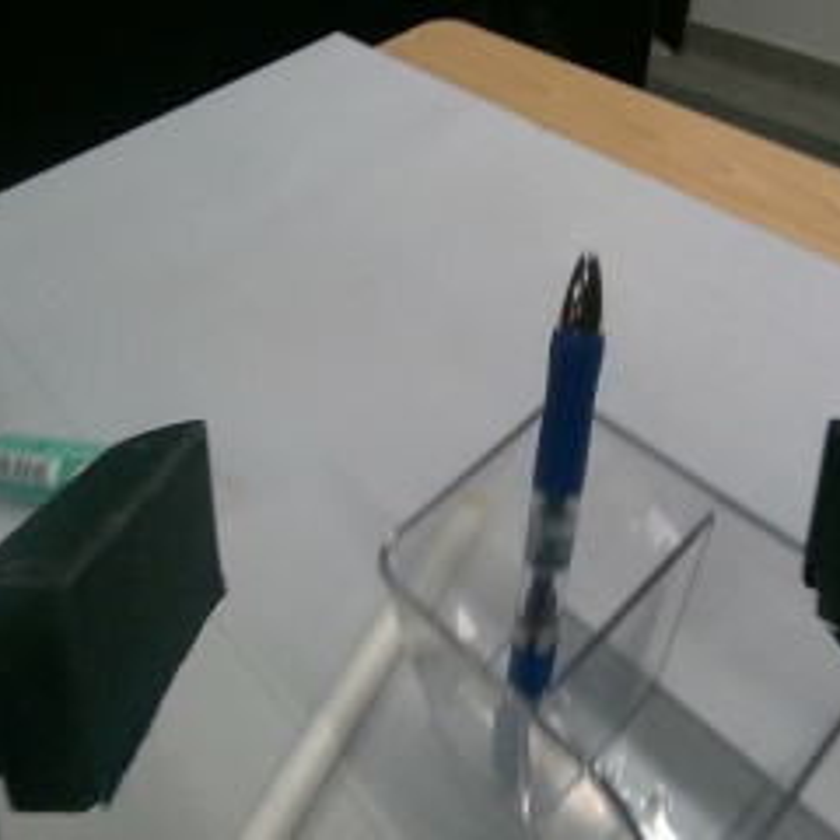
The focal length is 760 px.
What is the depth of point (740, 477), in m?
0.28
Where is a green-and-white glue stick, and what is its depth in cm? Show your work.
Position in the image: (8, 463)
Opposite edges: (19, 498), (28, 435)
Apparent span = √((28 − 19)² + (498 − 435)²) = 64 px
Physical span ≈ 2.4 cm
Distance from the camera = focal length × physical span ÷ apparent span = 760 × 2.4 ÷ 64 = 28.5 cm
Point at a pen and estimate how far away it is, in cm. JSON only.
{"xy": [575, 351], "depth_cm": 16.0}
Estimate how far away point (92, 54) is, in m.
0.66
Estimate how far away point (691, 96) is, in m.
1.66
